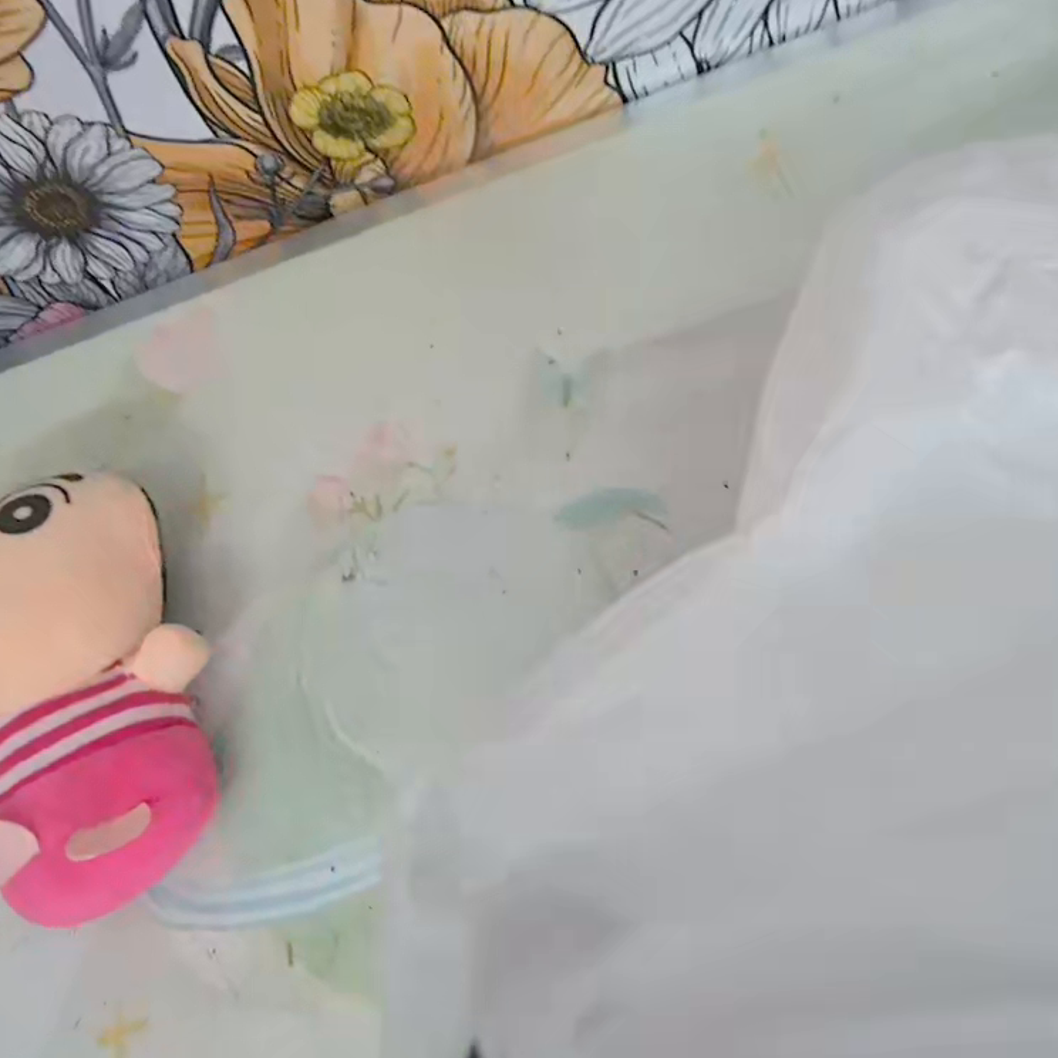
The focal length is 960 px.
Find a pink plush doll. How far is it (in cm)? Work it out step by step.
Pixel: (23, 626)
Edge pixels: (1, 496), (100, 914)
Size in the image = sqrt((100 - 1)**2 + (914 - 496)**2) = 430 px
True size ~ 16.5 cm
Distance from the camera = focal length * true size / size in the image = 960 * 16.5 / 430 = 36.8 cm
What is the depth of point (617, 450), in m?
0.443
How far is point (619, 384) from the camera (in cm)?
45.5
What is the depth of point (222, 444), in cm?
50.1
